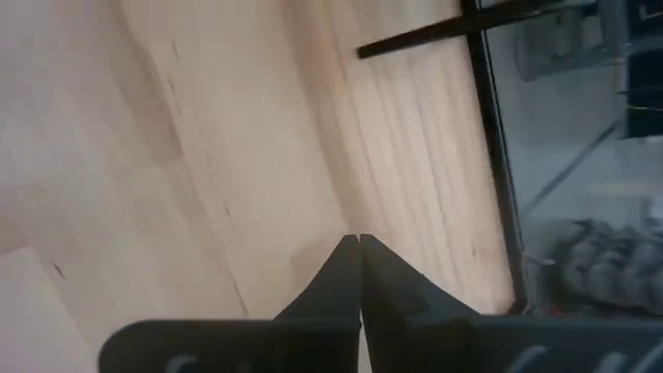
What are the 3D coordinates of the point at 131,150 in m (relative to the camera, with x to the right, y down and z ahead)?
(-0.126, -0.023, 0.212)

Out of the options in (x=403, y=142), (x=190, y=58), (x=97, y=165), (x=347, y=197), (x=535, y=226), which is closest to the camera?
(x=97, y=165)

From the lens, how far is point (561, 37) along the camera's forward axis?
100.78 inches

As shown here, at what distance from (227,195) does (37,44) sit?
13.8 centimetres

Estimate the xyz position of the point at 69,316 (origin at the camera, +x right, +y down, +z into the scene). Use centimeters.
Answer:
(-15.2, 7.6, 19.4)

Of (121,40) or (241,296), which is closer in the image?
(121,40)

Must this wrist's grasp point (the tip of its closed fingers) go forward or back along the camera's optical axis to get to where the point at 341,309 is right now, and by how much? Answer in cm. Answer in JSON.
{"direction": "back", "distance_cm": 4.9}

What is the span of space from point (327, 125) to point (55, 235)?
8.31 inches

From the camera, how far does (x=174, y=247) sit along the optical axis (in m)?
0.228

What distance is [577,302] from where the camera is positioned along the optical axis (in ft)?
7.145

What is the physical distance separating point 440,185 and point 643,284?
2.258m

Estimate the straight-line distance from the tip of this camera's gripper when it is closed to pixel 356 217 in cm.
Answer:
21.8

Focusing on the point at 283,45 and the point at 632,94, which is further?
the point at 632,94

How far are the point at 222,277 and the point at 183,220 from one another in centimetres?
5.1

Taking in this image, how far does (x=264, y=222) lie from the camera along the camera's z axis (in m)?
0.268

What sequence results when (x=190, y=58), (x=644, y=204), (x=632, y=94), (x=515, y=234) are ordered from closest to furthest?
1. (x=190, y=58)
2. (x=515, y=234)
3. (x=632, y=94)
4. (x=644, y=204)

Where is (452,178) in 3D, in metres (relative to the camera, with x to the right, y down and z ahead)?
(0.155, -0.010, 0.420)

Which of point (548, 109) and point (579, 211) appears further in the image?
point (579, 211)

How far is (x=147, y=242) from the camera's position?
0.716 feet

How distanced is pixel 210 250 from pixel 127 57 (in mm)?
138

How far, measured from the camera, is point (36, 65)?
18.5 cm

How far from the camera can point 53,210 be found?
0.622 ft

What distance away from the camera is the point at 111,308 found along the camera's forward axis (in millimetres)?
206

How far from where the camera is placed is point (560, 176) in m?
2.738

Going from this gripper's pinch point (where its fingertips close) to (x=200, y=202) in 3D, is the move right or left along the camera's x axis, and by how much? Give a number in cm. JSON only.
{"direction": "left", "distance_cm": 10.2}

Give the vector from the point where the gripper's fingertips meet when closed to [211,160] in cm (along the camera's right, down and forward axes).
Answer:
(-9.5, -3.8, 13.3)

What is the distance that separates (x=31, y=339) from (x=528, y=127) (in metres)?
2.785
